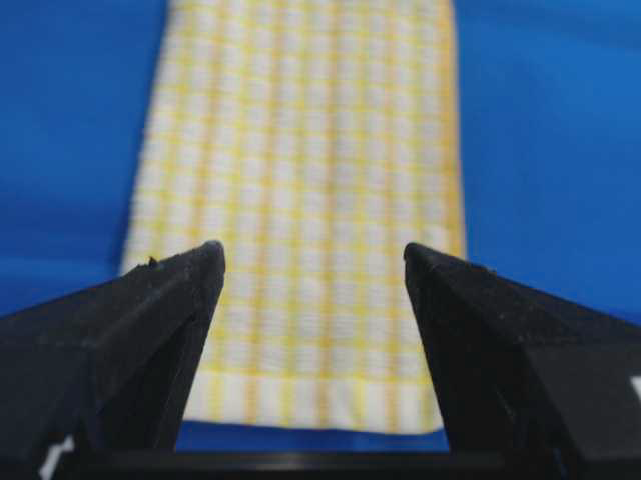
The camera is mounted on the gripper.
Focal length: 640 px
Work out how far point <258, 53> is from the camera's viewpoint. 0.292 m.
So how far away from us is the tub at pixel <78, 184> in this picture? Not found.
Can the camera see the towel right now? Yes.
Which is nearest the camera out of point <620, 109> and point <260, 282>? Point <260, 282>.
